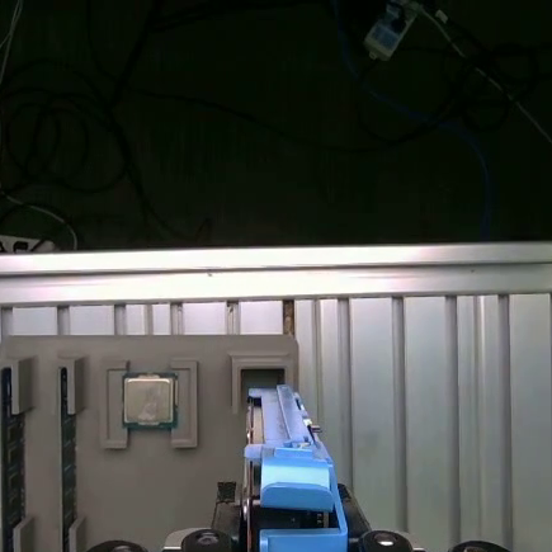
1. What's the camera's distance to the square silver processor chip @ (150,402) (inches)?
13.2 inches
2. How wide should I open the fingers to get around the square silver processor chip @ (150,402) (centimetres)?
3.6 centimetres
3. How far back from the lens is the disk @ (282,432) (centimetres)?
17.7 centimetres
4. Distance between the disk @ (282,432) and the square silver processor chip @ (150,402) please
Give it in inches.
7.1 inches
